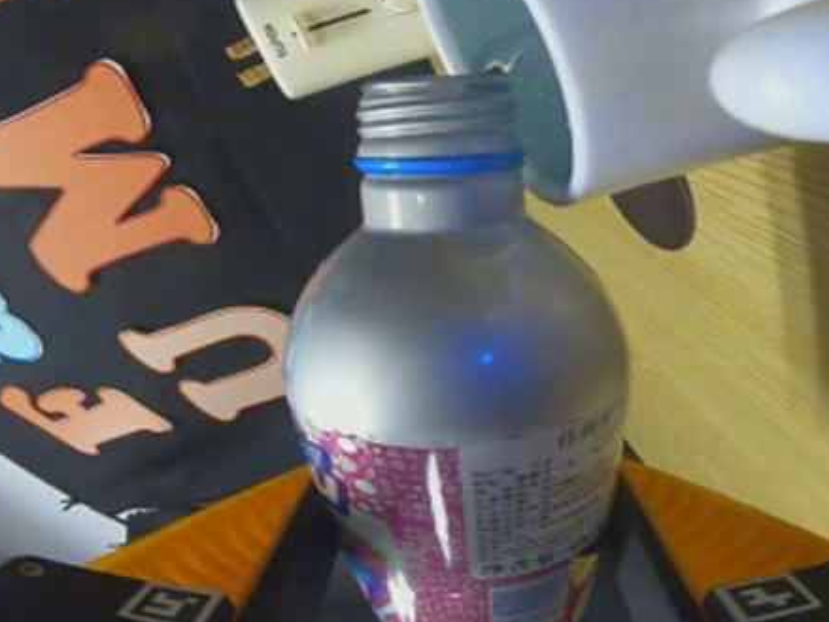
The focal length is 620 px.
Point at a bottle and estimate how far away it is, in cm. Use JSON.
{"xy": [454, 358], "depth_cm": 9.5}
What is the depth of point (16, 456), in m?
1.15
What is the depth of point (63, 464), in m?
1.19
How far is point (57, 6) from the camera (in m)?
0.65
